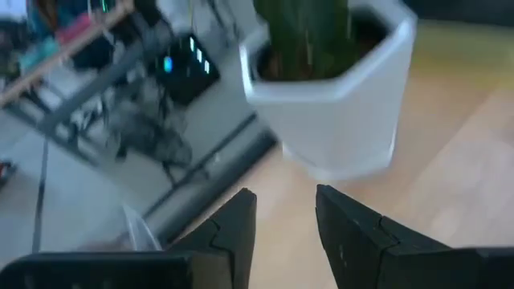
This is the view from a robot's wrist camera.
To line the hand up with the white pot @ (337, 104), how far left or right, and how far up or down (mm)? Return JSON. Use signs: + is right and down.
Answer: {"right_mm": 42, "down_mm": -22}
Tell me the distance from the viewpoint to the white pot @ (337, 104). (in mm) Return JSON.
Answer: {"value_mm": 175}
